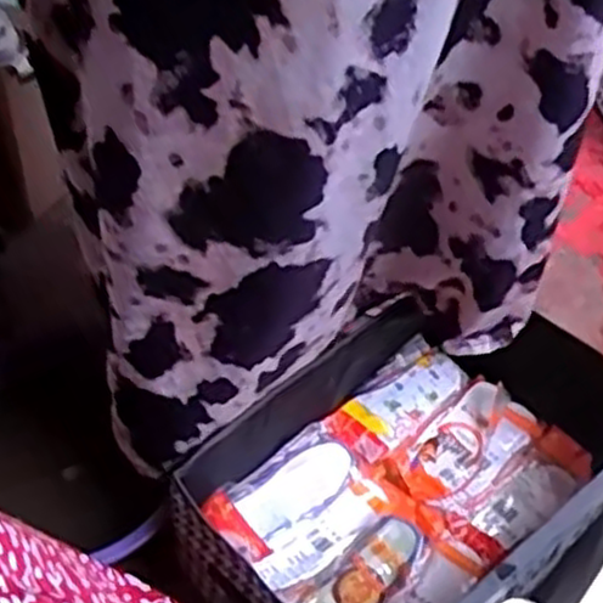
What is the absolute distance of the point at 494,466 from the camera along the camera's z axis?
1002mm

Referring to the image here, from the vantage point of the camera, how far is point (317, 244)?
673 mm

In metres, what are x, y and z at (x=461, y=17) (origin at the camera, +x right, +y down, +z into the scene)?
(0.107, -0.189, 0.611)

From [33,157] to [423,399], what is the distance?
0.613 metres

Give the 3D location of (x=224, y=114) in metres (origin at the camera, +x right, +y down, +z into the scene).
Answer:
(-0.047, -0.113, 0.553)

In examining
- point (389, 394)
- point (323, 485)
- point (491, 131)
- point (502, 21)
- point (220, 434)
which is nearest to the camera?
point (502, 21)

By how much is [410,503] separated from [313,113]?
1.738ft

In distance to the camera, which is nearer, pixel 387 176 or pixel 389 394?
pixel 387 176

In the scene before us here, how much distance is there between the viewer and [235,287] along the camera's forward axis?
2.240 ft

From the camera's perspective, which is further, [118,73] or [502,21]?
[502,21]

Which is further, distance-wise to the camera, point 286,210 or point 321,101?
point 286,210

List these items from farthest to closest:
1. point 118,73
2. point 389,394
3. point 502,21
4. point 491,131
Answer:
point 389,394, point 491,131, point 502,21, point 118,73

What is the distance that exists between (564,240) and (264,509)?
689 millimetres

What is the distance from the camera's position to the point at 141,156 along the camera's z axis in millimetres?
582

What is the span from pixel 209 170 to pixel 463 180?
0.244m

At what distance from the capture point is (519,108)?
0.659 metres

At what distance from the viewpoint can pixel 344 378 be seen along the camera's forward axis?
98.4 cm

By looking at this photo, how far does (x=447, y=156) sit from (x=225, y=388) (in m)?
0.271

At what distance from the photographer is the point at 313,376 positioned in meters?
0.913

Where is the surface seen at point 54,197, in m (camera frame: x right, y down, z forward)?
(-0.356, -0.149, 1.306)

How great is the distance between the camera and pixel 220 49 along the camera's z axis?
518 mm

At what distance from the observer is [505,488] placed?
989 mm

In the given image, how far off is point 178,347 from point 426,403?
40.0 centimetres
